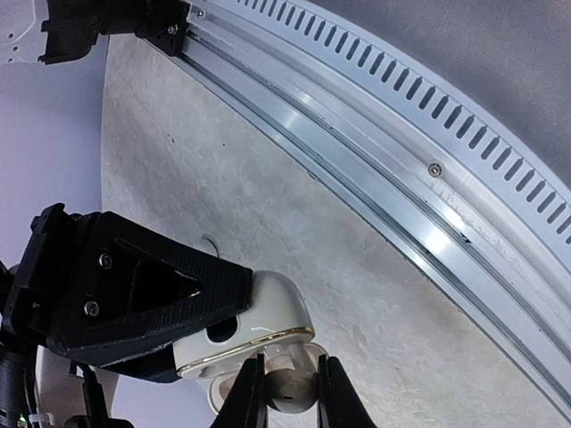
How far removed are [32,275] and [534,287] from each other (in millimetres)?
301

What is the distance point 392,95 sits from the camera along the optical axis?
0.205 meters

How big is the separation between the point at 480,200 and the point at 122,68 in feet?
1.689

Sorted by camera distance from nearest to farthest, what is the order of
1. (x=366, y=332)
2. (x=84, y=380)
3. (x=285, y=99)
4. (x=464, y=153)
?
1. (x=84, y=380)
2. (x=464, y=153)
3. (x=285, y=99)
4. (x=366, y=332)

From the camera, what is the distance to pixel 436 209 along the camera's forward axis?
8.44 inches

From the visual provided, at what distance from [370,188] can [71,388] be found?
0.242 meters

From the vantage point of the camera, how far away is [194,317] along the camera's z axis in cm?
10.2

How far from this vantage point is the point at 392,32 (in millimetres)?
186

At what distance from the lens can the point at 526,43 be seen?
13.3 centimetres

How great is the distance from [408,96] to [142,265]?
194 mm

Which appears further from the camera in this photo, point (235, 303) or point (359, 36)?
point (359, 36)

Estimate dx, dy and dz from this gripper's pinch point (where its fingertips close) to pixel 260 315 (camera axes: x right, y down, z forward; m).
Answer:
(-0.010, -0.017, 0.009)

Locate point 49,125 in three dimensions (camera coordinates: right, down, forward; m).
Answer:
(-0.499, -0.188, 0.516)

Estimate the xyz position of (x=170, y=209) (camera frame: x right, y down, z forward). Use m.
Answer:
(-0.175, -0.008, 0.458)

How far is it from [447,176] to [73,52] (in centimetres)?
39.7

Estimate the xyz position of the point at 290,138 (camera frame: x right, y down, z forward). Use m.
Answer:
(0.004, -0.068, 0.276)

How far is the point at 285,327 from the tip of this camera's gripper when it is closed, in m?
0.015

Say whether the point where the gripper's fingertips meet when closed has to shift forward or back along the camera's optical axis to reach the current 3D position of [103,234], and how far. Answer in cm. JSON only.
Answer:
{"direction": "forward", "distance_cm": 2.9}

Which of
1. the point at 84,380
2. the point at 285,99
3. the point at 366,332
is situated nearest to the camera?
the point at 84,380

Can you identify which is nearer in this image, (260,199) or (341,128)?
(341,128)

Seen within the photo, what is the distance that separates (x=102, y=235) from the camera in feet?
0.402

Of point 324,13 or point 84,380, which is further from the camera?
point 324,13

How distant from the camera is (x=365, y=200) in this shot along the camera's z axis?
0.824 feet

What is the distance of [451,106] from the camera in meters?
0.181

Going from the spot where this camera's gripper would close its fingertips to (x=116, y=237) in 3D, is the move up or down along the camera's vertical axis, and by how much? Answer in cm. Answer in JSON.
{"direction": "up", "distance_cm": 4.1}

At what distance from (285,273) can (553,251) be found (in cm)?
26.4

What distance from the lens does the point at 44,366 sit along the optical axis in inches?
4.12
